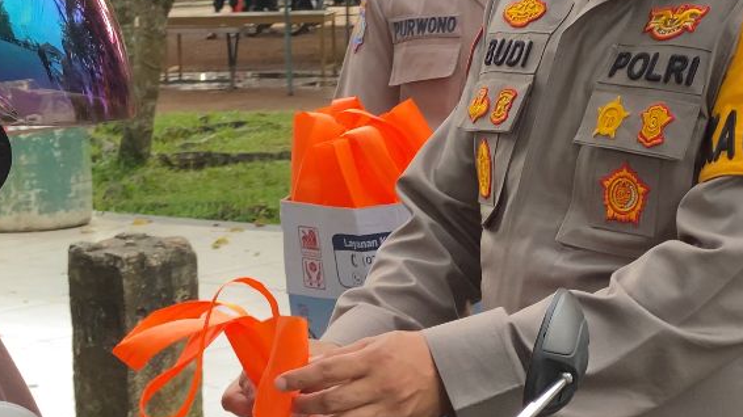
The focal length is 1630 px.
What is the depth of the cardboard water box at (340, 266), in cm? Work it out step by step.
Edges: (319, 204), (319, 338)
True size ≈ 31.2 cm
Size in pixels = 338 - 204 = 134 px
Distance = focal length × true size / size in pixels = 1630 × 31.2 / 134 = 379.5 cm
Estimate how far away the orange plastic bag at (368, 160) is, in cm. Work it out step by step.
Edges: (292, 133), (432, 133)
True size ≈ 32.3 cm
Size in pixels = 432 - 292 = 140 px
Distance = focal length × true size / size in pixels = 1630 × 32.3 / 140 = 376.1 cm
